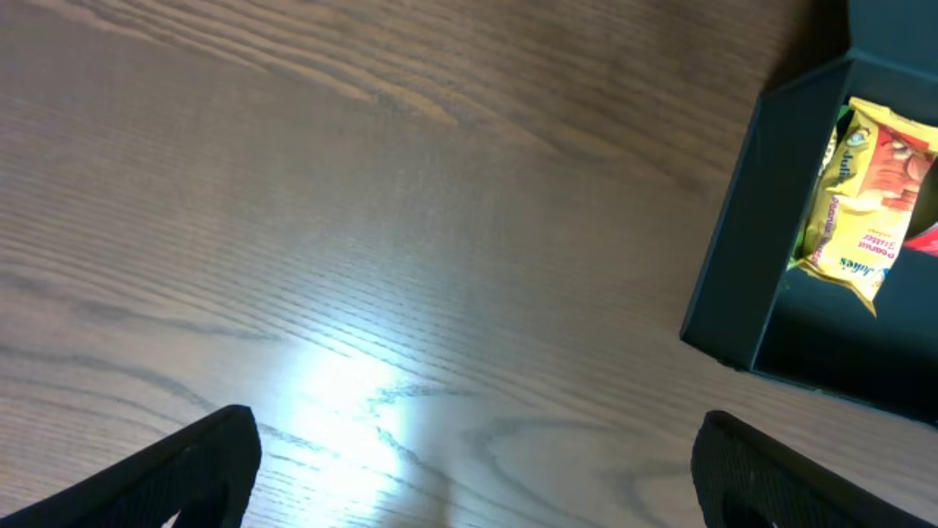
Question: Please say distance from gripper finger tip until the yellow packet at (884, 156).
Answer: Estimated at 31 centimeters.

